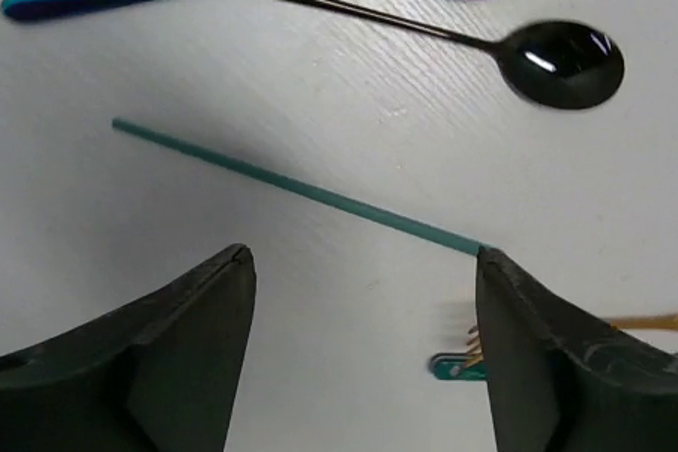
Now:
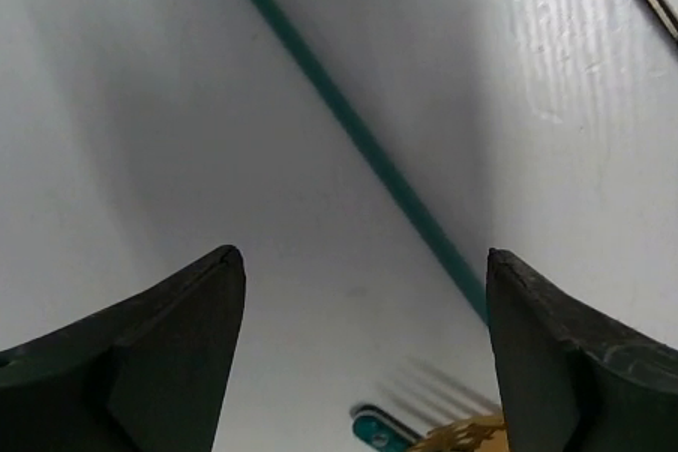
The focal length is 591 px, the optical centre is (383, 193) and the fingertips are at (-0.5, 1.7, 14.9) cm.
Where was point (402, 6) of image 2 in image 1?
[282, 110]
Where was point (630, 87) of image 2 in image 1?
[427, 68]
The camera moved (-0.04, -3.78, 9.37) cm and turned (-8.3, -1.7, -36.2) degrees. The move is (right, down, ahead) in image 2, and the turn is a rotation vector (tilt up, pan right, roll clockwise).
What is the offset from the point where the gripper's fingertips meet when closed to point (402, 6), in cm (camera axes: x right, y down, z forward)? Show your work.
In image 1: (282, 110)
Lens distortion: small
With the camera's turn undone = (282, 110) rotated by (8.3, 1.7, 36.2) degrees = (393, -14)
Parallax in y = -14 - 6 = -20 px
Pixels from centre = -14 - 193 = -207 px
Depth = (focal length * move down - pixels from centre * move ahead) / parallax = (591 * (-3.78) - (-207) * 9.37) / (-20) = (-2233.98 - (-1939.59)) / (-20) = -294.39 / (-20) = 14.7 cm
Right of the camera = (x - centre x) * depth / focal length = (402 - 383) * 14.7 / 591 = 0.5 cm
Down from the camera = (y - centre y) * depth / focal length = (6 - 193) * 14.7 / 591 = -4.7 cm
Offset = (right, down, depth) - fingertips = (0.5, -4.7, 14.7) - (-0.5, 1.7, 14.9) = (1.0, -6.4, -0.2) cm
Is that point where the fingertips would close? no
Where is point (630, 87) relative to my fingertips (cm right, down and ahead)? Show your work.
In image 1: (427, 68)
Lens distortion: small
With the camera's turn undone = (427, 68) rotated by (8.3, 1.7, 36.2) degrees = (540, 39)
Parallax in x = 540 - 630 = -90 px
Pixels from centre = 540 - 383 = 157 px
Depth = (focal length * move right - pixels from centre * move ahead) / parallax = (591 * (-0.04) - 157 * 9.37) / (-90) = (-23.64 - 1471.09) / (-90) = -1494.73 / (-90) = 16.6 cm
Right of the camera = (x - centre x) * depth / focal length = (630 - 383) * 16.6 / 591 = 6.9 cm
Down from the camera = (y - centre y) * depth / focal length = (87 - 193) * 16.6 / 591 = -3.0 cm
Offset = (right, down, depth) - fingertips = (6.9, -3.0, 16.6) - (-0.5, 1.7, 14.9) = (7.4, -4.7, 1.7) cm
Is that point where the fingertips would close? no
